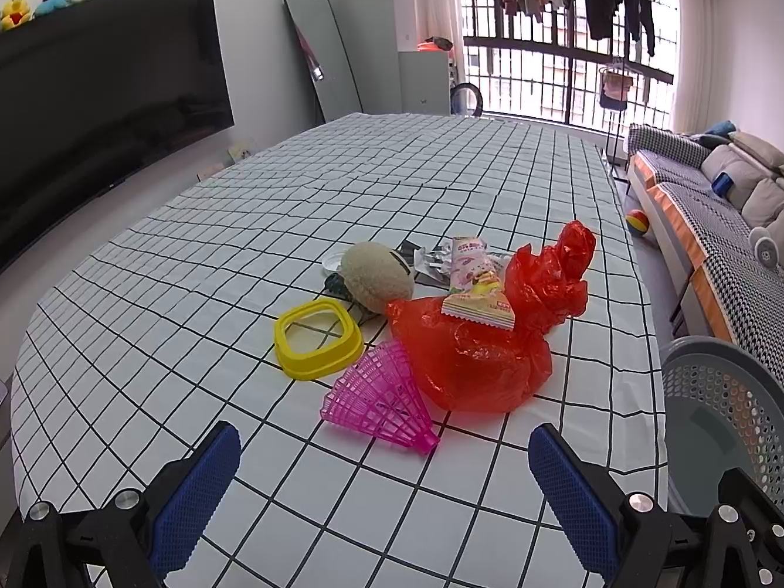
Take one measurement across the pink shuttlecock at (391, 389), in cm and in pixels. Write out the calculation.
Actual size ≈ 5.6 cm
Opposite edges: (375, 436), (405, 351)
Apparent size = √((405 - 375)² + (436 - 351)²) = 90 px
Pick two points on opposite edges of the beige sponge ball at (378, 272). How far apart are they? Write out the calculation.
Actual size ≈ 5.2 cm
Opposite edges: (348, 289), (403, 260)
Apparent size = √((403 - 348)² + (289 - 260)²) = 62 px
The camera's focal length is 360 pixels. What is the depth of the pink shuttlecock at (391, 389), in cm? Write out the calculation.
Distance from the camera = focal length · actual size / apparent size = 360 · 5.6 / 90 = 22.4 cm
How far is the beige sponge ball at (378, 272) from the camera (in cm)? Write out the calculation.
Distance from the camera = focal length · actual size / apparent size = 360 · 5.2 / 62 = 30.2 cm
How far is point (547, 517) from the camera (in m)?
0.176
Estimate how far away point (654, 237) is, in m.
1.743
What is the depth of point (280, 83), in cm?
171.2
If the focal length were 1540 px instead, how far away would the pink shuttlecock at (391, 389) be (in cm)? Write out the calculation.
Distance from the camera = focal length · actual size / apparent size = 1540 · 5.6 / 90 = 95.8 cm
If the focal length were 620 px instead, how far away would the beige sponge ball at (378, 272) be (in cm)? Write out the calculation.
Distance from the camera = focal length · actual size / apparent size = 620 · 5.2 / 62 = 52.0 cm
